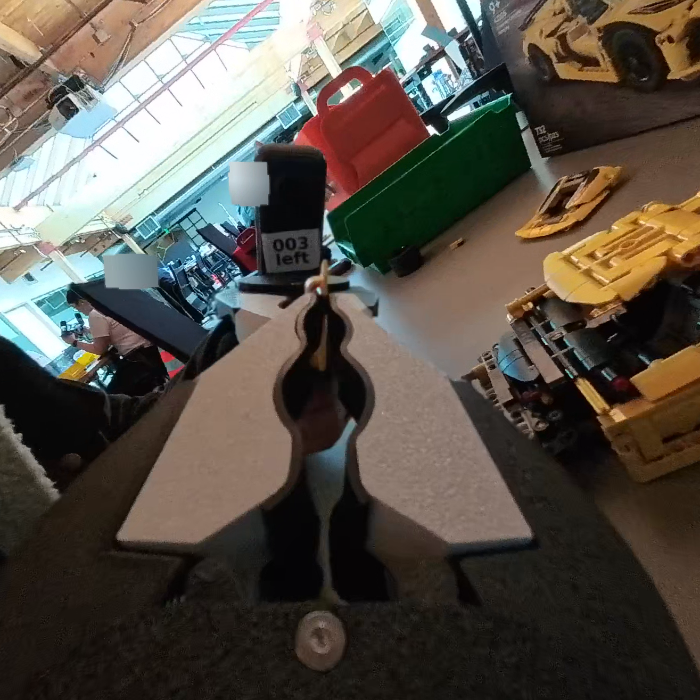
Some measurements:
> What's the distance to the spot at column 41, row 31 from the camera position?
Depth: 3.92 m.
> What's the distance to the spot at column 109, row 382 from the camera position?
Depth: 3.43 m.
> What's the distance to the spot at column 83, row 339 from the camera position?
Depth: 3.48 m.
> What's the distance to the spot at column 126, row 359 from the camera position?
Depth: 3.30 m.
